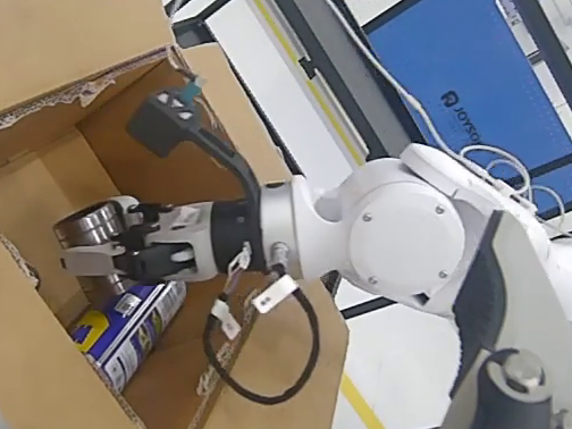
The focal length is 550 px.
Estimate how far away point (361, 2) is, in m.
3.016
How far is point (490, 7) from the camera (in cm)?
276.5
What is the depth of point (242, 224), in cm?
38.3
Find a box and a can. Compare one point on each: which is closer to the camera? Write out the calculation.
Box: at (26, 34), depth: about 34.8 cm
Can: at (117, 334), depth: about 44.5 cm
Compare the depths: 34.8 < 44.5
Closer to the camera: box
